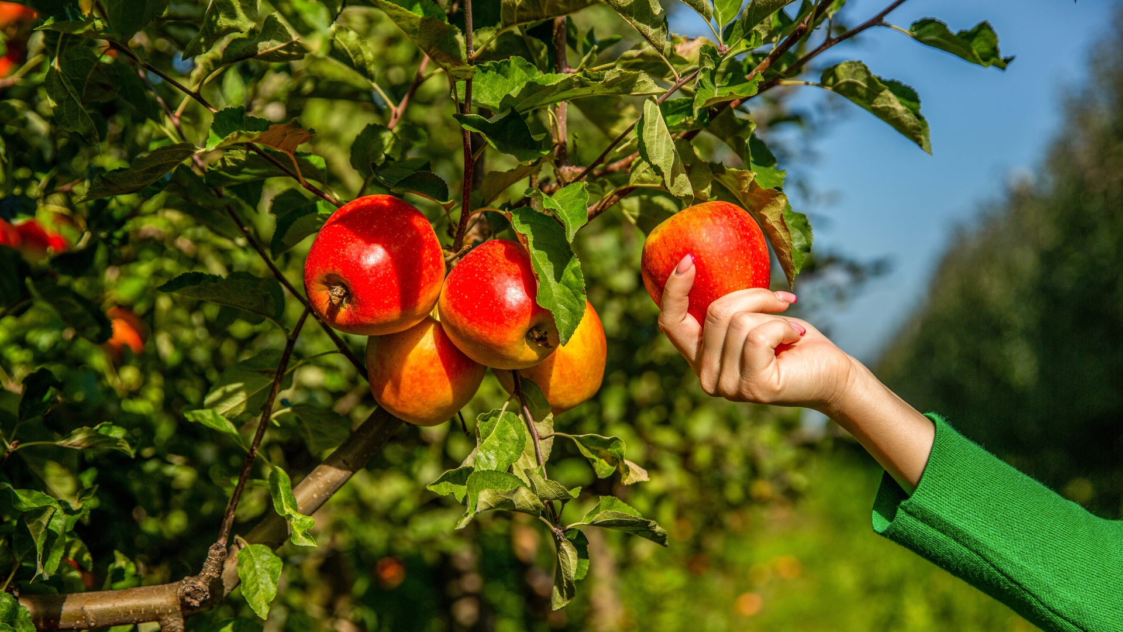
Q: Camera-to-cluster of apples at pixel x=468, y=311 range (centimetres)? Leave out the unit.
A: 44.4
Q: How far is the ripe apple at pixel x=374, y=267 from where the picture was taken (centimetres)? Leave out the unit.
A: 44.2
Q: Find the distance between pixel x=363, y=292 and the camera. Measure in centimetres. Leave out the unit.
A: 44.6
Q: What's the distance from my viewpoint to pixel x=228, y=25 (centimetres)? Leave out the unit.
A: 45.7
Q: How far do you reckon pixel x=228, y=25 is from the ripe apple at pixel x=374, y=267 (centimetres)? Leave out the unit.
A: 15.2
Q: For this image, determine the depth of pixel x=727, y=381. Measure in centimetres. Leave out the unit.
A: 46.7
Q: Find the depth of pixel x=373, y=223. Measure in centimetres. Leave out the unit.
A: 45.5
